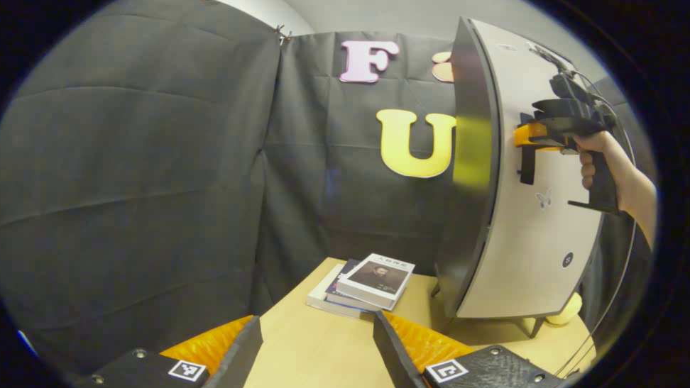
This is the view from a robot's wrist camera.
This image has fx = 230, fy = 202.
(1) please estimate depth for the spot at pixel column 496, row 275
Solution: 383 millimetres
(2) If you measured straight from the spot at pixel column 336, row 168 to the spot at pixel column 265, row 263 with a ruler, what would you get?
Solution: 646 millimetres
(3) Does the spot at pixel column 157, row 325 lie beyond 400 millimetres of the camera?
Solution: Yes
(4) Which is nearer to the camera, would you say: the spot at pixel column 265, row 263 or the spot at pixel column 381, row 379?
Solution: The spot at pixel column 381, row 379
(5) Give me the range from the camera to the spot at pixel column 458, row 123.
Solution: 633 millimetres
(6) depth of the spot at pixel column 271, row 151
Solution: 1007 millimetres
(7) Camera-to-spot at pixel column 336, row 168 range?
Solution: 966 millimetres
